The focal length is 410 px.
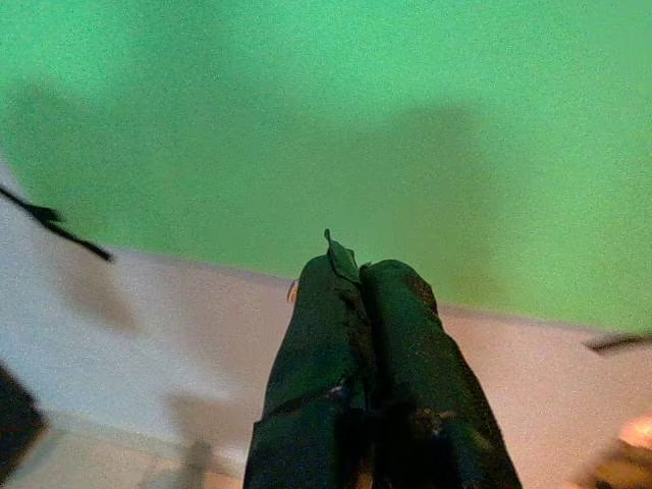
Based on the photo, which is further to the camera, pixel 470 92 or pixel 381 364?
pixel 470 92

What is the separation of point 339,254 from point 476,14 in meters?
0.181

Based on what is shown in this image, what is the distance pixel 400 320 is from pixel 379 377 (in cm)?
1.1

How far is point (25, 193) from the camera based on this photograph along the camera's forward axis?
0.394 m

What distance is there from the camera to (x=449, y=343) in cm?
7.0

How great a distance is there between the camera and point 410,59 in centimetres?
22.9

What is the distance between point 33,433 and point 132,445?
206mm

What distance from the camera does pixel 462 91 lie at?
0.234 meters

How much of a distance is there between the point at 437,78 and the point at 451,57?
1.3 cm

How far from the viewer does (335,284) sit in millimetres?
77

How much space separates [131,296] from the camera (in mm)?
469

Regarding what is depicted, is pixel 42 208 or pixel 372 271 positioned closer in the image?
pixel 372 271

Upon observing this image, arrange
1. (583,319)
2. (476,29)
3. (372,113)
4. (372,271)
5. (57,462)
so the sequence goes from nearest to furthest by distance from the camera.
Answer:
(372,271) → (476,29) → (372,113) → (583,319) → (57,462)

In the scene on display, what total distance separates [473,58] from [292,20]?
0.333 feet

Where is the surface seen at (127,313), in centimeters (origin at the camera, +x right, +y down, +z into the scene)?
(-23.9, 9.1, 49.6)

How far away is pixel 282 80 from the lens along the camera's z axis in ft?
0.832

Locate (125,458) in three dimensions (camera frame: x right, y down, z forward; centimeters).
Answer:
(-39.1, 43.2, 80.3)

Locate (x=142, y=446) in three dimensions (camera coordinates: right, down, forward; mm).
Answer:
(-362, 412, 809)

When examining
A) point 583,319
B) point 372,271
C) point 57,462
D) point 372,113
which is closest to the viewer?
point 372,271

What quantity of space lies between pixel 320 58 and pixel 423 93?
0.063 meters

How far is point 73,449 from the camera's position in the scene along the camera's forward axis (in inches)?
32.06

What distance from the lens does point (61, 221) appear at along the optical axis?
408 mm

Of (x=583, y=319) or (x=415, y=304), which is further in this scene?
(x=583, y=319)
